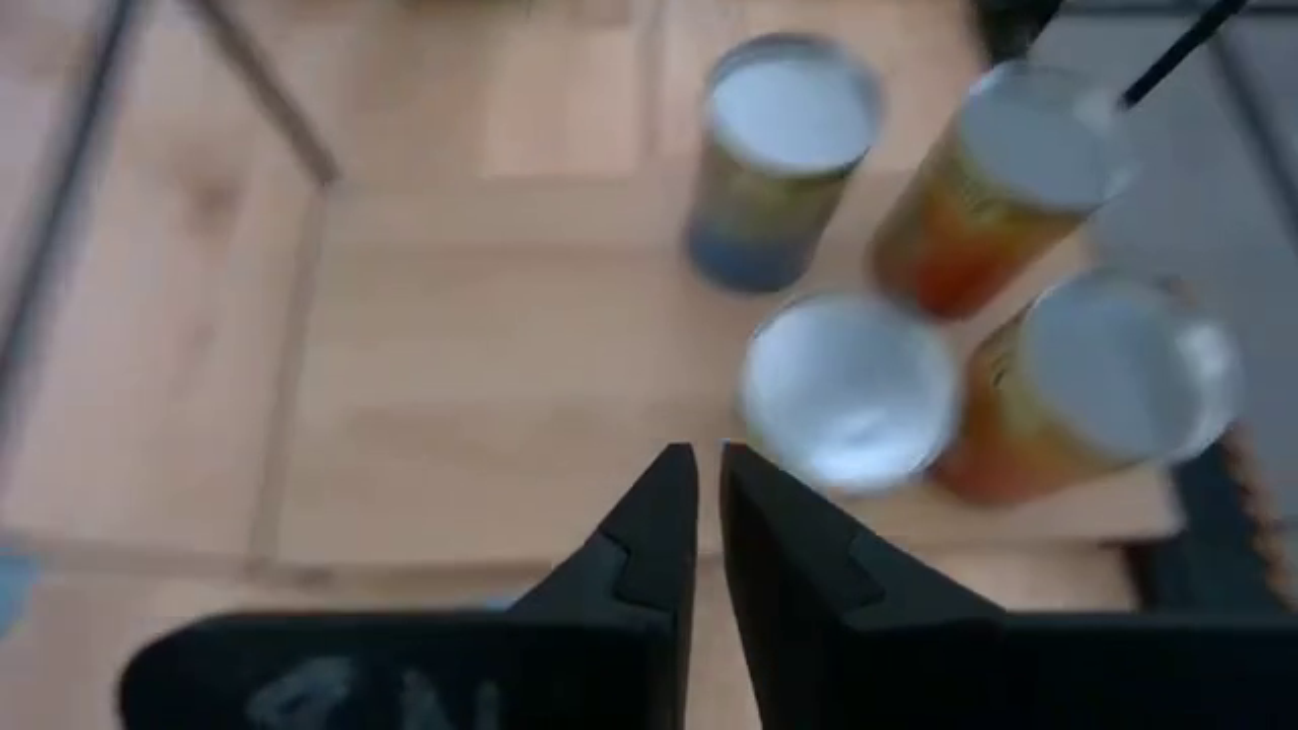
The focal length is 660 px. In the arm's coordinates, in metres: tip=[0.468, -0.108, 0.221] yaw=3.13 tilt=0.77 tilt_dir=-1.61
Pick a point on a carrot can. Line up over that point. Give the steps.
Carrot can: pixel (1102, 376)
Spot straight below the gripper: (657, 590)
Error right in the image ~ 0.139 m
Error up in the image ~ 0.055 m
Image right, in the arm's axes = (cos(yaw), sin(yaw)) = (cos(3.13), sin(3.13)) = (-1.000, 0.012)
Image up, in the arm's axes = (-sin(yaw), cos(yaw)) = (-0.012, -1.000)
Move = error right * image right + error up * image up = 0.139 * (-1.000, 0.012) + 0.055 * (-0.012, -1.000) = (-0.140, -0.053) m
Target = tip + move = (0.468, -0.108) + (-0.140, -0.053) = (0.328, -0.161) m
Length of the move = sqrt((-0.140)**2 + (-0.053)**2) = 0.150 m
Lined up before the move (within 0.02 m)? 0.150 >= 0.02, so no
